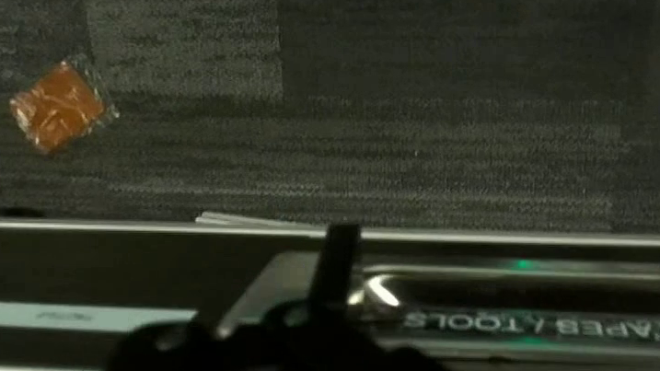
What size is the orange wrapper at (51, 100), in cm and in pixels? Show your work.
Real size ≈ 11.9 cm
Endpoints: (37, 81), (78, 137)
Size in pixels = √((78 − 37)² + (137 − 81)²) = 69 px
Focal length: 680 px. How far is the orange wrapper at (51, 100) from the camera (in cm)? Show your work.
Distance from the camera = focal length × real size / size in pixels = 680 × 11.9 / 69 = 117.3 cm
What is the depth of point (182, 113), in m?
1.185
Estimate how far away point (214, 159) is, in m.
1.201
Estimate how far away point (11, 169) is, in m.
1.255
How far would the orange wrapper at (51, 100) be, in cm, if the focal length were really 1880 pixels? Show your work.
Distance from the camera = focal length × real size / size in pixels = 1880 × 11.9 / 69 = 324.2 cm
